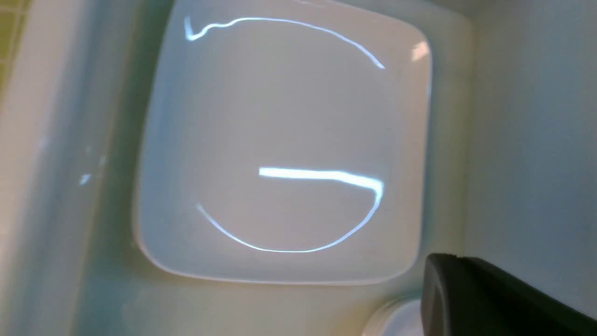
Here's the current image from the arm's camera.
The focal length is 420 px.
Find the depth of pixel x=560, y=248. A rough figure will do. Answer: 318 mm.
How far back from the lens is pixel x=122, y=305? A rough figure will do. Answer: 291 mm.
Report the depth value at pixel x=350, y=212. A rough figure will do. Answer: 351 mm.
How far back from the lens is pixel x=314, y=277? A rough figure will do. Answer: 333 mm.
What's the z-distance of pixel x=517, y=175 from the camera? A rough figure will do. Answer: 360 mm.
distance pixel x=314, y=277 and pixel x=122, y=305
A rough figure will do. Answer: 140 mm.
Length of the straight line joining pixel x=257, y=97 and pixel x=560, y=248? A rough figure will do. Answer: 258 mm.
